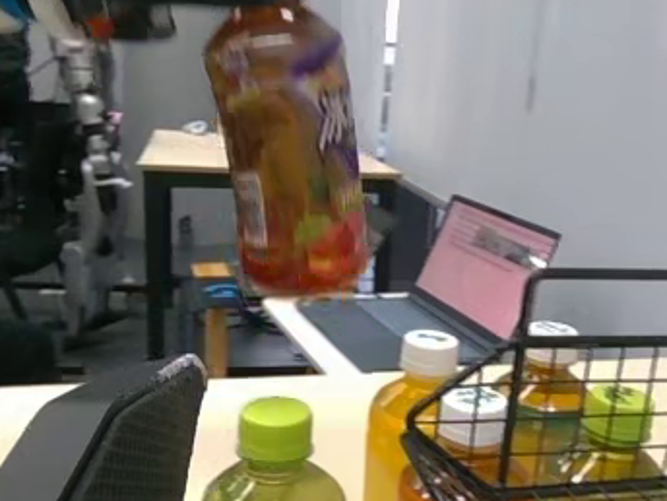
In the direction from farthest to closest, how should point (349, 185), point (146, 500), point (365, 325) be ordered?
point (365, 325) → point (349, 185) → point (146, 500)

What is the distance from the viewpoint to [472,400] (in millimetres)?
317

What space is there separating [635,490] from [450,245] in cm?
105.5

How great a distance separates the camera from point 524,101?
1.360m

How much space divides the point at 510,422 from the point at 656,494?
0.242 ft

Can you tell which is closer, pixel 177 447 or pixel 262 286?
pixel 177 447

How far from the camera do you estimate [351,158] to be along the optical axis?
1.152 feet

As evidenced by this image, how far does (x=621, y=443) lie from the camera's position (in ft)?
1.085

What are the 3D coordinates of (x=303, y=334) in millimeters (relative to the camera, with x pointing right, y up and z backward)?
(-46, -135, -1211)

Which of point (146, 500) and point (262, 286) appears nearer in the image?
point (146, 500)

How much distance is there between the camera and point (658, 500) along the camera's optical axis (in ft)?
1.008

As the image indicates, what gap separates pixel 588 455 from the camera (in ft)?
1.083

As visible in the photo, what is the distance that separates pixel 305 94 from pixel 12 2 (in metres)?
0.141

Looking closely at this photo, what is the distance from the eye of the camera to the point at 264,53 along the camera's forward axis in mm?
322

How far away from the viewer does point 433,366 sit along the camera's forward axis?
32.8cm

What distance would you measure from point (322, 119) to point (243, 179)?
0.044m

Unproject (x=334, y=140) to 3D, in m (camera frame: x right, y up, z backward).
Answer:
(0.001, 0.048, -0.341)
